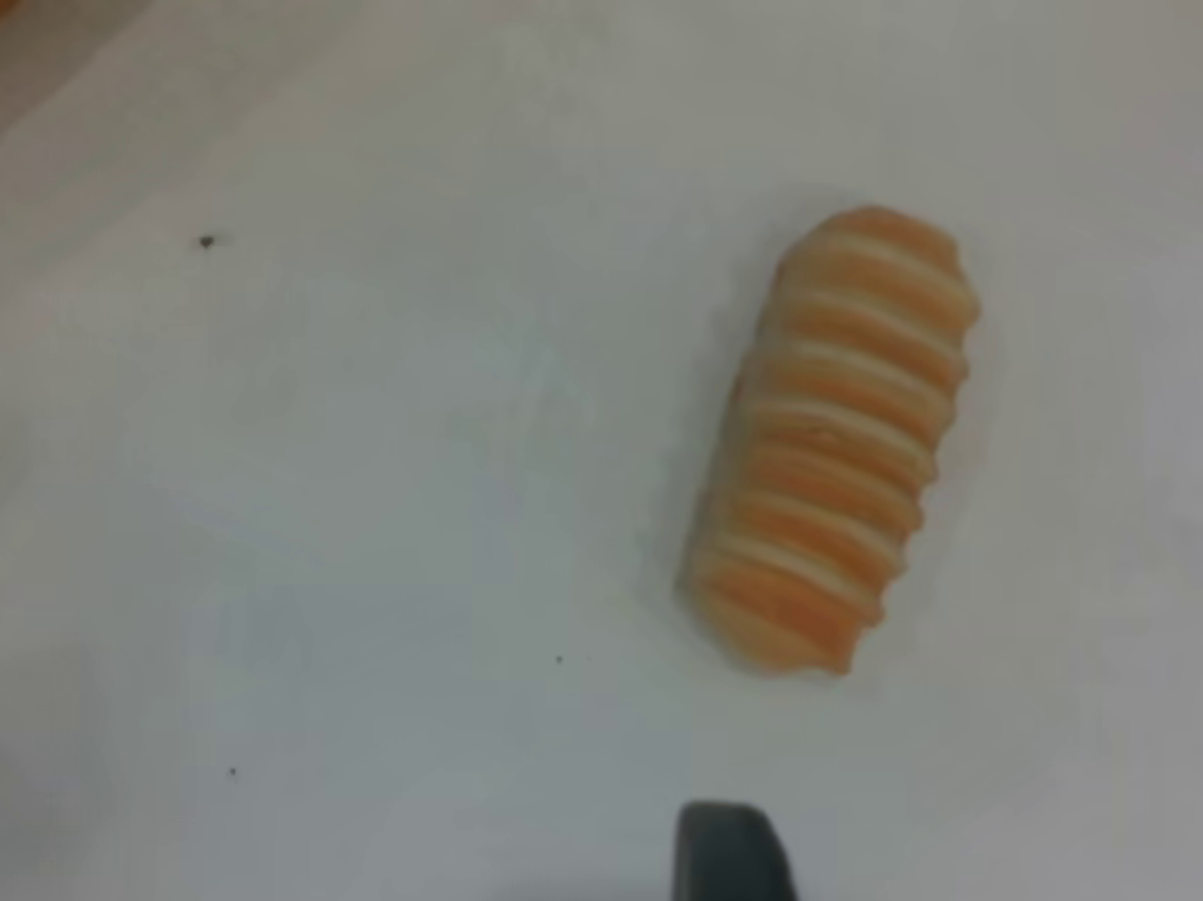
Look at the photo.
<question>In this image, is the bread at (x=834, y=445) narrower than 80 mm?</question>
<answer>yes</answer>
<question>For this image, determine the depth of the bread at (x=834, y=445). Reply in plain English.</question>
<answer>396 mm or so.</answer>
<question>How long does the bread at (x=834, y=445) measure from end to end? Reply in plain English.</question>
<answer>It's about 147 mm long.</answer>
